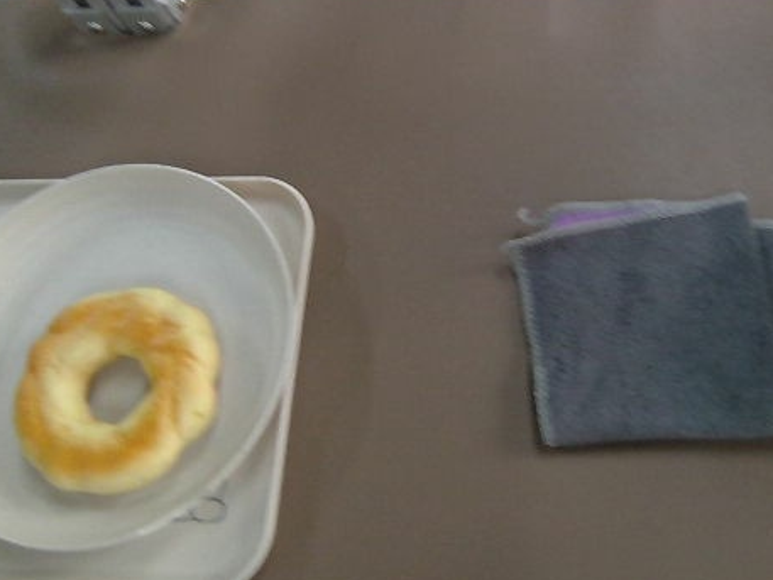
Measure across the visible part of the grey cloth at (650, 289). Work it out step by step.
True size ≈ 12.3 cm
Edges: (646, 201), (658, 441)
Size in pixels = √((658 - 646)² + (441 - 201)²) = 240 px
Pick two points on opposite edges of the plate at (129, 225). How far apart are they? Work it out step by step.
True size ≈ 19.3 cm
Edges: (125, 166), (125, 540)
Size in pixels = 540 - 166 = 374 px
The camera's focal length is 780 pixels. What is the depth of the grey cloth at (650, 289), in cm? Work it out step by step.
Distance from the camera = focal length · true size / size in pixels = 780 · 12.3 / 240 = 40.0 cm
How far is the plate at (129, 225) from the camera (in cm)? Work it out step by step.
Distance from the camera = focal length · true size / size in pixels = 780 · 19.3 / 374 = 40.3 cm
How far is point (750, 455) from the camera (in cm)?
37.6
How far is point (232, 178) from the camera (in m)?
0.440
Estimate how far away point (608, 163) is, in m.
0.434
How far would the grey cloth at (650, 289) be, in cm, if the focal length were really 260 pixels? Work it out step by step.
Distance from the camera = focal length · true size / size in pixels = 260 · 12.3 / 240 = 13.3 cm
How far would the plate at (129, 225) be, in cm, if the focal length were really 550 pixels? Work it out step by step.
Distance from the camera = focal length · true size / size in pixels = 550 · 19.3 / 374 = 28.4 cm
